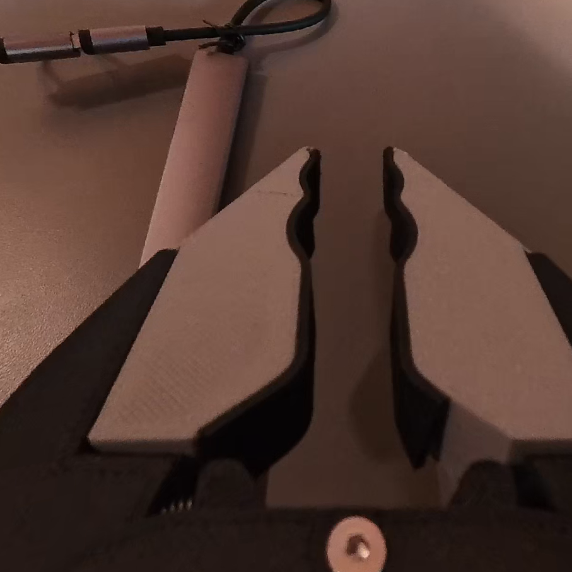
The surface at [24, 315] lies at roughly 18.2 cm from the camera.
The depth at the surface at [69, 233] is 18.8 cm.
The straight-line distance between the grey connector at [57, 45] and the grey hub at [202, 145] is 6.2 cm.
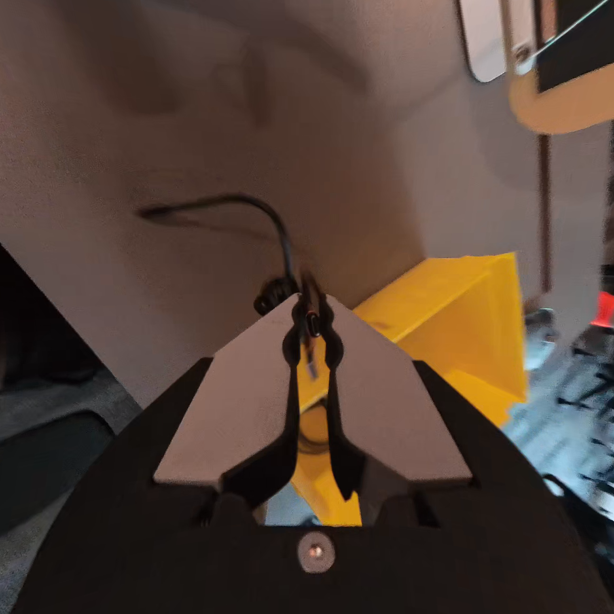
The surface at [341, 102] lies at roughly 31.3 cm from the camera.
The depth at the surface at [451, 278] is 32.8 cm.
The straight-line distance between the surface at [552, 222] and the surface at [565, 500] is 174.4 cm.
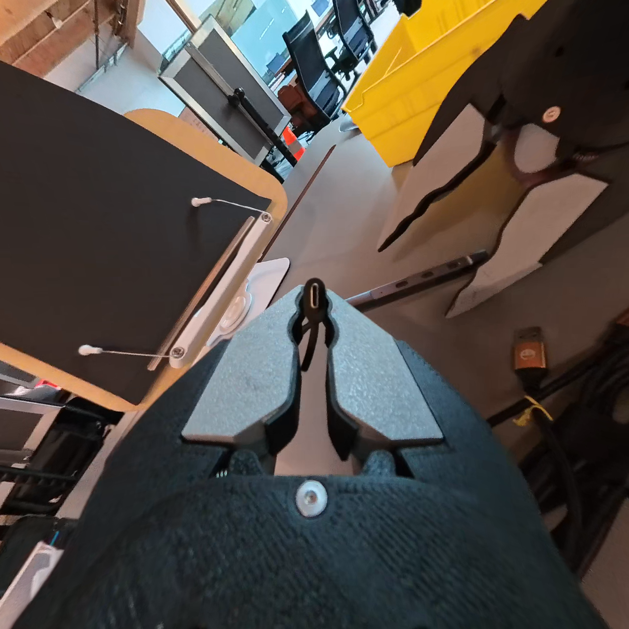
The white stand at [224, 306] lies at roughly 31.3 cm from the camera.
The depth at the slim grey hub at [425, 274] is 23.2 cm.
The straight-line distance between the slim grey hub at [425, 274] and the white stand at [224, 306] is 22.1 cm.
